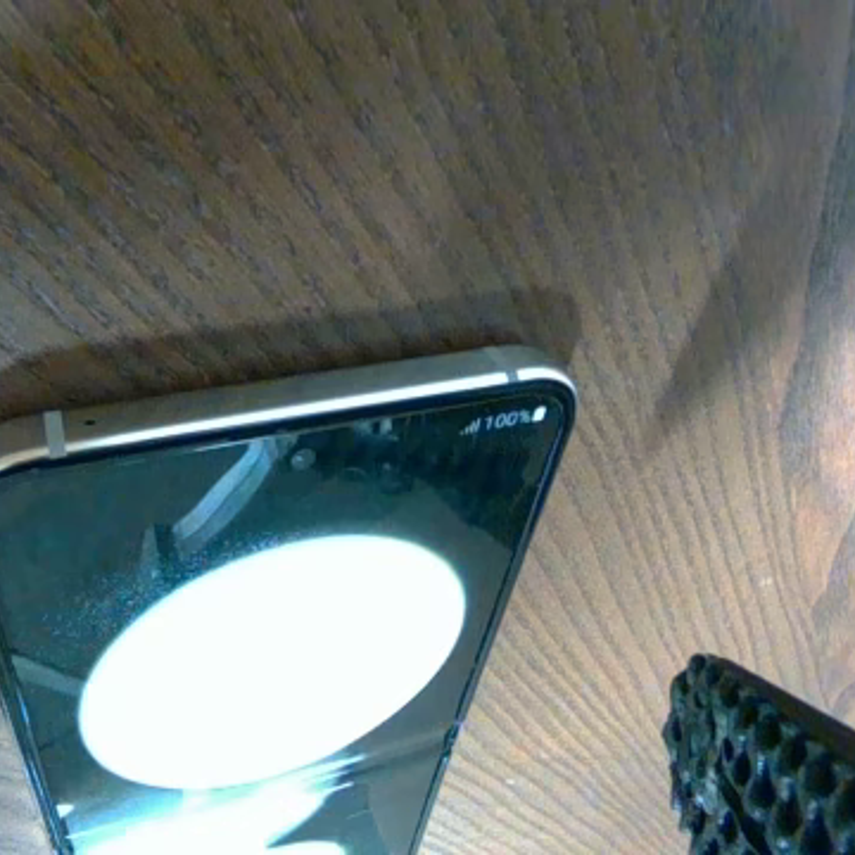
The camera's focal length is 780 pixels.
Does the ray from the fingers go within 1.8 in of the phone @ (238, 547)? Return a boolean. True
